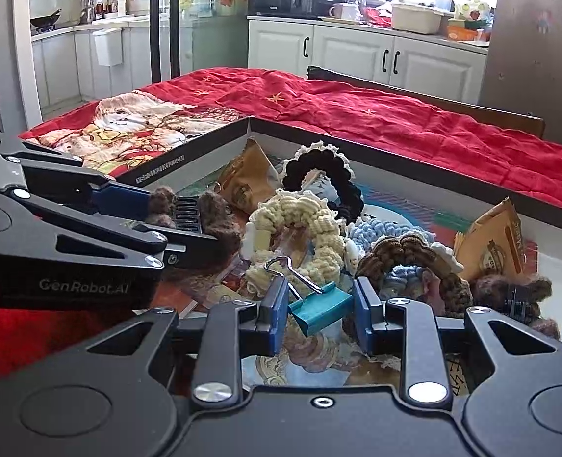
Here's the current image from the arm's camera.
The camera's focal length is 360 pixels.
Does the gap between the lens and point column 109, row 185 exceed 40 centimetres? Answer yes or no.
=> No.
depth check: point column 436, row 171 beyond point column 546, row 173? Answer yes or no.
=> No.
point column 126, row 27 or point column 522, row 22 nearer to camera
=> Point column 522, row 22.
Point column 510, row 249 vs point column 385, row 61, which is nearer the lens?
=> Point column 510, row 249.
